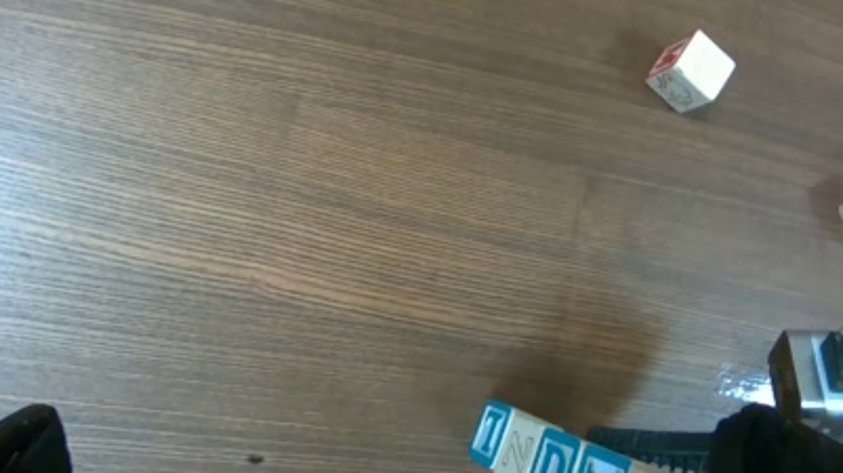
Query: How far back from the lens is the wooden letter cube seen at (692, 68) (m)?
Result: 0.372 meters
Query: Give me the width of the wooden letter cube seen at (692, 68), please. Use m.
Result: 0.040 meters
